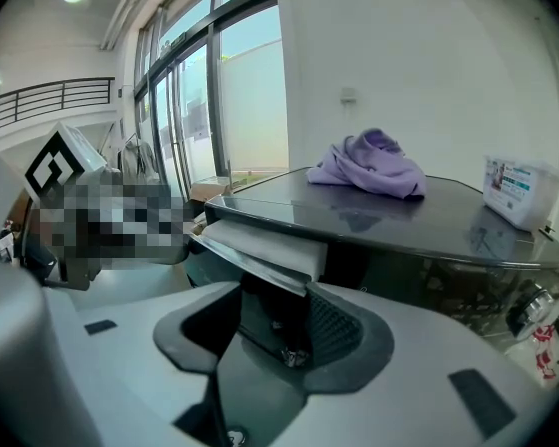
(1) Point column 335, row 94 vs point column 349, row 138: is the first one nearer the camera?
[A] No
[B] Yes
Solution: [A] No
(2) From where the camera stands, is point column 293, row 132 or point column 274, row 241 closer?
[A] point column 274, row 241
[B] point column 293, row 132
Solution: [A] point column 274, row 241
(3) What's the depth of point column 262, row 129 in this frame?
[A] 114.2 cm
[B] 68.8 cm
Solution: [A] 114.2 cm
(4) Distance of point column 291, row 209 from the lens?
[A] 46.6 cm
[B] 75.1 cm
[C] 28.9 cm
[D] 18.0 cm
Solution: [D] 18.0 cm
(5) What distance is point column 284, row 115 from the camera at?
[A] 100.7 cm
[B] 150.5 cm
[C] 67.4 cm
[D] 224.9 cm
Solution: [A] 100.7 cm
